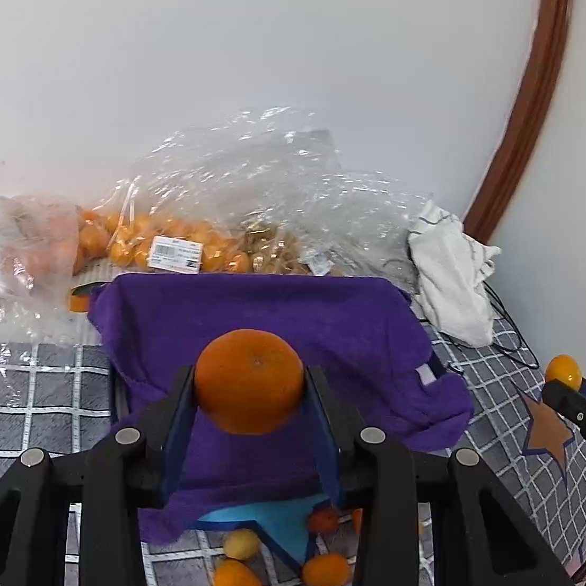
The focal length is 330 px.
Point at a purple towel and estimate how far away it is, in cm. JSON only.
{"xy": [358, 329], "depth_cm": 36.6}
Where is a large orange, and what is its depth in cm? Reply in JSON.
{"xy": [249, 376], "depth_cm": 10.5}
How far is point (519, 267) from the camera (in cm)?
51.8
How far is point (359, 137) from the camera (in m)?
0.437
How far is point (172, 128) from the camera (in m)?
0.362
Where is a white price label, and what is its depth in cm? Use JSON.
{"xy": [169, 254], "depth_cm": 35.8}
